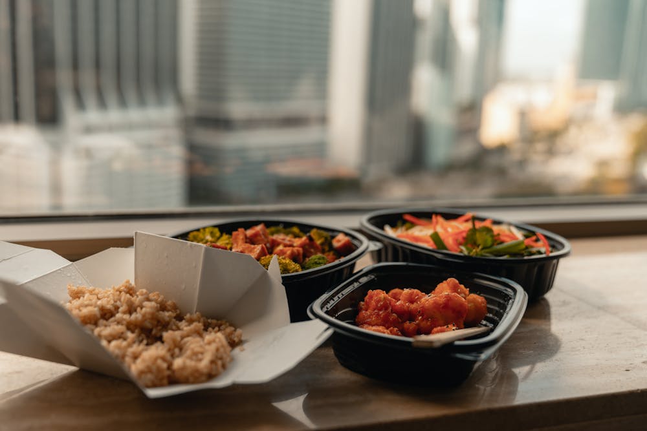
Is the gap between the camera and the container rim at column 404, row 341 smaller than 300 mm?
No
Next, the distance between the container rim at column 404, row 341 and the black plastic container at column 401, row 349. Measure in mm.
10
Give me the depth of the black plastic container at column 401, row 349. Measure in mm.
633
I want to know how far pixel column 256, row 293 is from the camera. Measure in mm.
683
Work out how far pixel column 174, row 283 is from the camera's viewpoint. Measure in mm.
688
